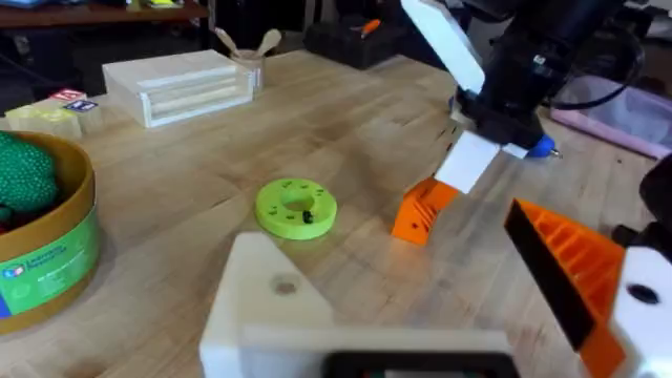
Out of the surface at (288, 54) and the surface at (65, 38), the one further from the camera is the surface at (65, 38).
From where the picture was taken, the surface at (370, 88) is about 776 mm away.
distance from the surface at (211, 146) to the surface at (288, 54) is roughly 427 mm
The distance separating the surface at (327, 358) and the surface at (370, 88) is roughly 735 mm.
